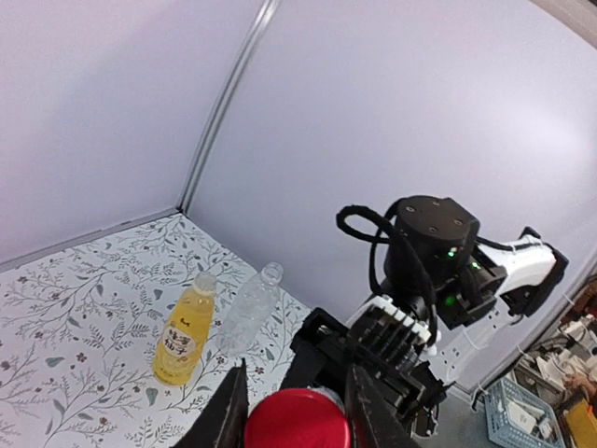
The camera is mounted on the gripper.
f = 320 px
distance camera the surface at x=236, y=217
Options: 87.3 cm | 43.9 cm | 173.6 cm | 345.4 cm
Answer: 87.3 cm
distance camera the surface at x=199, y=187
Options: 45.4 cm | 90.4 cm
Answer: 90.4 cm
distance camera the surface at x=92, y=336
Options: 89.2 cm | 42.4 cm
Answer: 42.4 cm
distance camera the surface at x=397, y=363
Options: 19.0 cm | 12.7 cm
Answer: 12.7 cm
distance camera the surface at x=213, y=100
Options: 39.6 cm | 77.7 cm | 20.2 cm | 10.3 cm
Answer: 77.7 cm
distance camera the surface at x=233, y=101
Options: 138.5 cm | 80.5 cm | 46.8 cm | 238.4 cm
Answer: 80.5 cm
